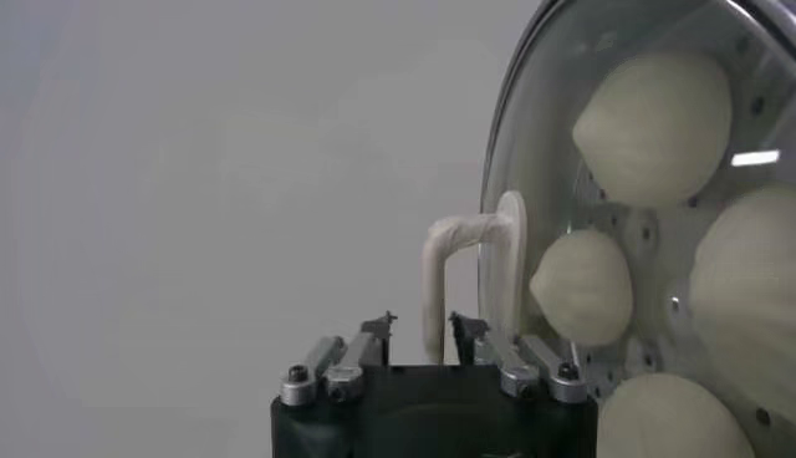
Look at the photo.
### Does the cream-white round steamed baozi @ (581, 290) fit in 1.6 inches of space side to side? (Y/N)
N

